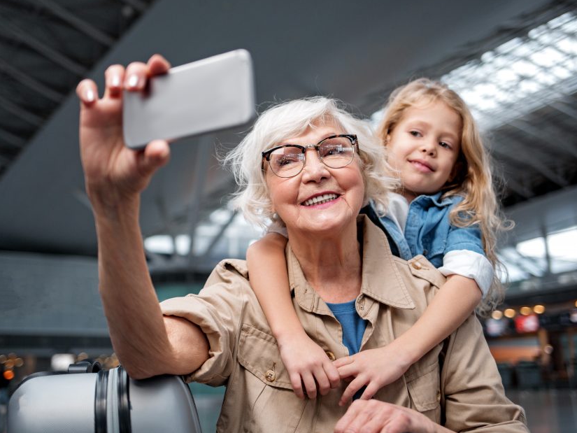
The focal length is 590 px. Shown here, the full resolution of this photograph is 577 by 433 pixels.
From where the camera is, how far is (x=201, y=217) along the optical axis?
3347 cm

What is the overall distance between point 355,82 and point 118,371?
56.9 feet

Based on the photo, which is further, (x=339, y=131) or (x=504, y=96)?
(x=504, y=96)

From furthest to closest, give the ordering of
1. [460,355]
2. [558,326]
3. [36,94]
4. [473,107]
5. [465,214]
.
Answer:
[558,326]
[473,107]
[36,94]
[465,214]
[460,355]

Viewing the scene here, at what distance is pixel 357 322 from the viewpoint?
1858 millimetres

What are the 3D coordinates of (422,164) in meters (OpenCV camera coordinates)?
(0.60, -0.23, 2.67)

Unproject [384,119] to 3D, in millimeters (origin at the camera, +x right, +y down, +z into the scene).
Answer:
(482, -490, 2996)

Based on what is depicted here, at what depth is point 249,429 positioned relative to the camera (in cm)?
165

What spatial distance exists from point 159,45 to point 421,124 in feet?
45.3

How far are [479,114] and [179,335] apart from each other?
26.0 m

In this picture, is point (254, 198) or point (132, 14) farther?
point (132, 14)

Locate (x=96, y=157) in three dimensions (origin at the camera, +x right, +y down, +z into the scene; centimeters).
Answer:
(-34, -10, 104)

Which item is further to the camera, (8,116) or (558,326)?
(558,326)

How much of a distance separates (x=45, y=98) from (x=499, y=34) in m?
15.4

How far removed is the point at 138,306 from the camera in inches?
49.0

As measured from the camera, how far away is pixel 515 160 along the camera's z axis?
30716mm

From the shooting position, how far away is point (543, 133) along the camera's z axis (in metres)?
27.5

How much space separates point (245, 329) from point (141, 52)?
50.4 feet

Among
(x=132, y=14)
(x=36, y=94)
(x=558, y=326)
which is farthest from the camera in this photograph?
(x=558, y=326)

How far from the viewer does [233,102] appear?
898 mm

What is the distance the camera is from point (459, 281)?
1941 millimetres

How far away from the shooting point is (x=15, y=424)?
4.26 ft

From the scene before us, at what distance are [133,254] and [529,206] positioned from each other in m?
33.2
